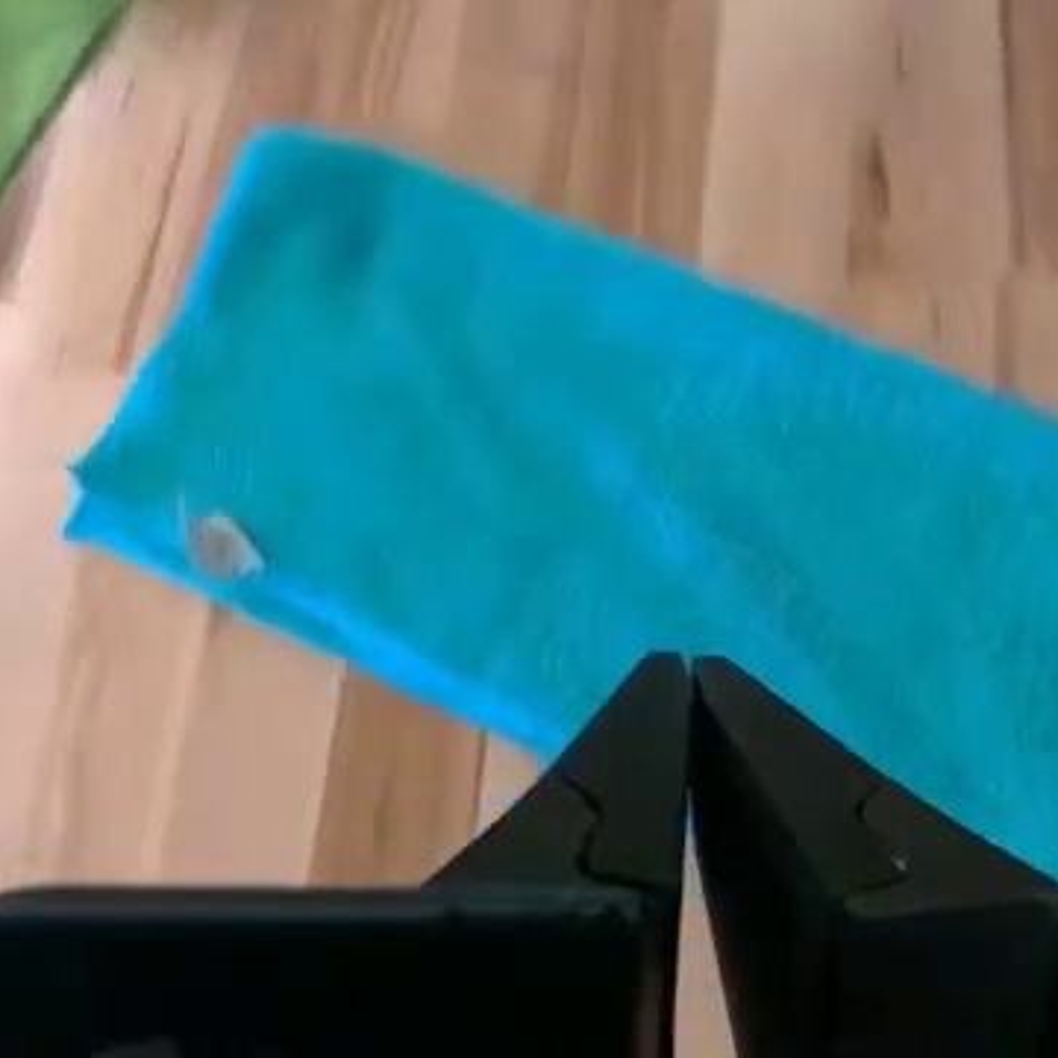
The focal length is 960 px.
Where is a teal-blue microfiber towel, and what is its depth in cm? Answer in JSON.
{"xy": [521, 465], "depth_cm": 27.7}
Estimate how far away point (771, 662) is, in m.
0.256
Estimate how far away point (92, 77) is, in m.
0.327
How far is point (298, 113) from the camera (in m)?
0.316
